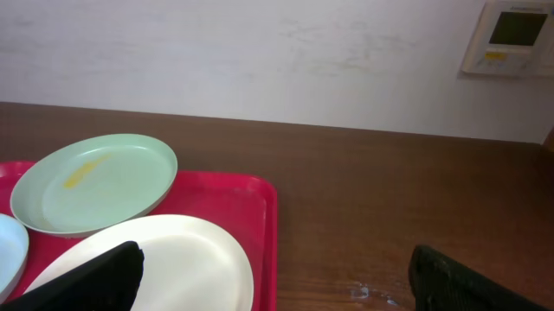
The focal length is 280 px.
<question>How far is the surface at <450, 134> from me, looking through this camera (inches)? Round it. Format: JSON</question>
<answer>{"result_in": 25}</answer>
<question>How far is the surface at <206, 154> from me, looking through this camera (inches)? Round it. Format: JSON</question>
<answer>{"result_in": 19}</answer>
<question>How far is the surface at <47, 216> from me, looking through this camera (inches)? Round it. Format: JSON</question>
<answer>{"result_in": 13}</answer>
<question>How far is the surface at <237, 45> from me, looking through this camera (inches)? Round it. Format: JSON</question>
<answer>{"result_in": 22}</answer>
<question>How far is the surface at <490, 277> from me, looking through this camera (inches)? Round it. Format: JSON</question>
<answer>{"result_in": 12}</answer>
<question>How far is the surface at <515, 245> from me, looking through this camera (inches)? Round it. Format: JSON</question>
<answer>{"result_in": 13}</answer>
